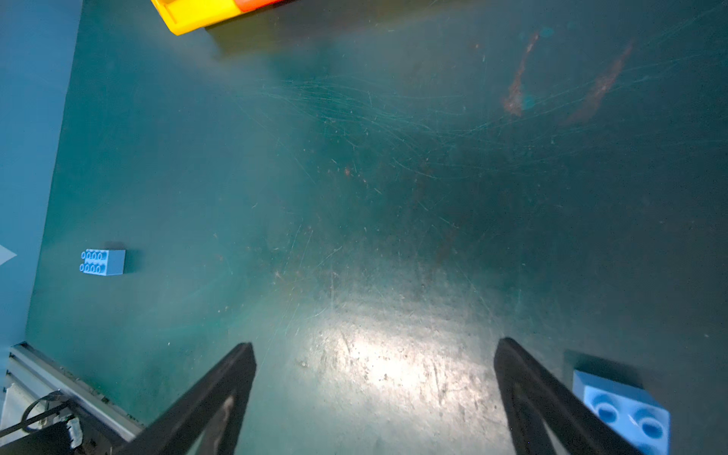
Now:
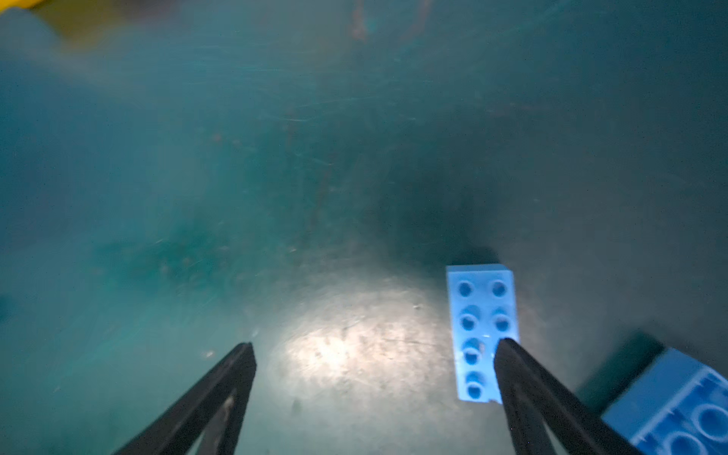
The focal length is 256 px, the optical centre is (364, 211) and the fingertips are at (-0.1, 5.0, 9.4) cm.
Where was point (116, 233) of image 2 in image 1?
[241, 232]
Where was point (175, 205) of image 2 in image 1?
[296, 222]
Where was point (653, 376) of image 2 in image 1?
out of view
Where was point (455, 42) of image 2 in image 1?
[627, 139]
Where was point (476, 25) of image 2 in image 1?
[659, 126]
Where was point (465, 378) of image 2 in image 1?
out of view
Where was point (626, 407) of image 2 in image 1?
out of view
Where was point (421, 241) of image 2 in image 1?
[547, 334]
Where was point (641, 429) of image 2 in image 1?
out of view
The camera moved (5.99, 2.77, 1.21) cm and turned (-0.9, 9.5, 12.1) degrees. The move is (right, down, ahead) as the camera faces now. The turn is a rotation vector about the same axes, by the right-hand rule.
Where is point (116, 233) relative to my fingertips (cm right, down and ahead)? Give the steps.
In image 1: (241, 232)
Lens distortion: small
Corrected for the turn = (241, 232) rotated by (0.9, -9.5, -12.1) degrees = (192, 262)
Shift in x = 192 - 116 = 76 px
Pixels from centre = 192 - 364 = -172 px
Depth = (focal length * move right - pixels from centre * move ahead) / shift = (256 * 5.99 - (-172) * 1.21) / 76 = (1533.44 - (-208.12)) / 76 = 1741.56 / 76 = 22.9 cm
Right of the camera = (x - centre x) * depth / focal length = (116 - 364) * 22.9 / 256 = -22.2 cm
Down from the camera = (y - centre y) * depth / focal length = (233 - 211) * 22.9 / 256 = 2.0 cm
From the fingertips = (right, down, depth) - fingertips = (-22.2, 2.0, 22.9) - (-0.1, 5.0, 9.4) = (-22.1, -3.0, 13.5) cm
Would closing now pinch that exact spot? no
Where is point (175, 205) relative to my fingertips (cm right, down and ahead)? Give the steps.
In image 1: (296, 222)
Lens distortion: small
Corrected for the turn = (296, 222) rotated by (0.9, -9.5, -12.1) degrees = (252, 238)
Shift in x = 252 - 175 = 77 px
Pixels from centre = 252 - 364 = -112 px
Depth = (focal length * move right - pixels from centre * move ahead) / shift = (256 * 5.99 - (-112) * 1.21) / 77 = (1533.44 - (-135.52)) / 77 = 1668.96 / 77 = 21.7 cm
Right of the camera = (x - centre x) * depth / focal length = (175 - 364) * 21.7 / 256 = -16.0 cm
Down from the camera = (y - centre y) * depth / focal length = (205 - 211) * 21.7 / 256 = -0.5 cm
From the fingertips = (right, down, depth) - fingertips = (-16.0, -0.5, 21.7) - (-0.1, 5.0, 9.4) = (-15.9, -5.5, 12.3) cm
Would closing now pinch that exact spot? no
